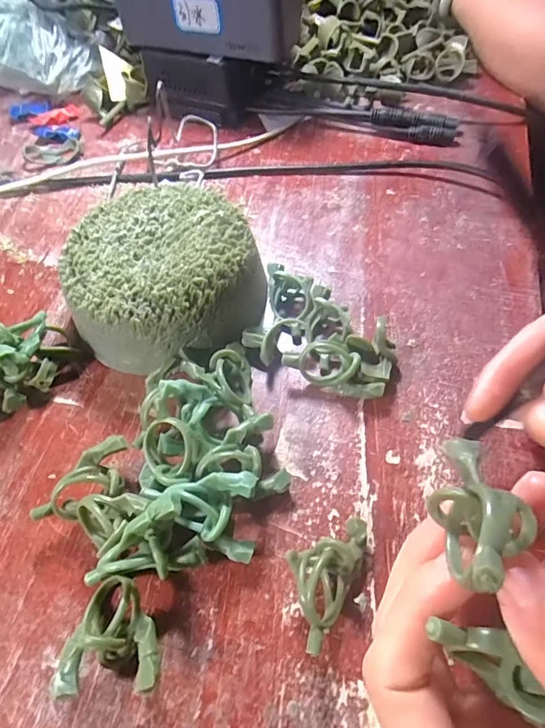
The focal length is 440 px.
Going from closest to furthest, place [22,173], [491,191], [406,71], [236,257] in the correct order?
[236,257], [491,191], [22,173], [406,71]

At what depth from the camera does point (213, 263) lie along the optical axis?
0.217 m

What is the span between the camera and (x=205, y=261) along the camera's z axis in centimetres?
21.6

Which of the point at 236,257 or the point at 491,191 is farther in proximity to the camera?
the point at 491,191

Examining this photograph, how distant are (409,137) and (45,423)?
325mm

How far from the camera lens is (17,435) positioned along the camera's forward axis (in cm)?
22.1

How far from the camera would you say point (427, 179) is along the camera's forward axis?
31.9 centimetres

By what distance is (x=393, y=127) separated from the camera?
34.1 cm

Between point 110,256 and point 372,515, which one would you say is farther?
point 110,256

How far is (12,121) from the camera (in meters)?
0.382

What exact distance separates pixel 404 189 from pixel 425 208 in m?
0.024

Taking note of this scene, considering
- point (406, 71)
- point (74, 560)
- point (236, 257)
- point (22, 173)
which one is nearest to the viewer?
point (74, 560)

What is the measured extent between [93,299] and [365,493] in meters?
0.158

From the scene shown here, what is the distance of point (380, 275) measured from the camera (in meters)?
0.267

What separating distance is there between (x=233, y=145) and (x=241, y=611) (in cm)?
31.7

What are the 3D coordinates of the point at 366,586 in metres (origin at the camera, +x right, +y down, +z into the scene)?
(0.038, 0.089, 0.176)

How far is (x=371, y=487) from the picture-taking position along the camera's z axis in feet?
0.649

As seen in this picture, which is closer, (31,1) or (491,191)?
(491,191)

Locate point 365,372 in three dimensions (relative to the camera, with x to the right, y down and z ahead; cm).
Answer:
(4.7, 0.4, 22.0)

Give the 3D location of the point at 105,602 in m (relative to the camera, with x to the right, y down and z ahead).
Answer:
(-0.068, 0.097, 0.178)

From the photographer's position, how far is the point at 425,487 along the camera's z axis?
0.196 metres

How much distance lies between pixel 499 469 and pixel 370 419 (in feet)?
0.200

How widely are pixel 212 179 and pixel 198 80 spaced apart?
0.279 ft
